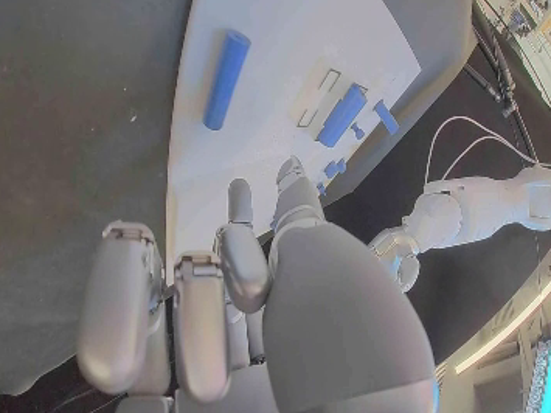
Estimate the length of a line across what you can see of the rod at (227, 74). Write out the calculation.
True size ≈ 5.0 cm
Edges: (213, 129), (239, 32)
Size in pixels = √((239 − 213)² + (129 − 32)²) = 100 px
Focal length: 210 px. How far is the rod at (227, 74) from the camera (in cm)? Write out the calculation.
Distance = focal length × true size / size in pixels = 210 × 5.0 / 100 = 10.5 cm
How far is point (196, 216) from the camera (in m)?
0.224
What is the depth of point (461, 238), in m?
0.333
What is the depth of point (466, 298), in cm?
79.3
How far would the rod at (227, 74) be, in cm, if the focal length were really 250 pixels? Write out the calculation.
Distance = focal length × true size / size in pixels = 250 × 5.0 / 100 = 12.5 cm
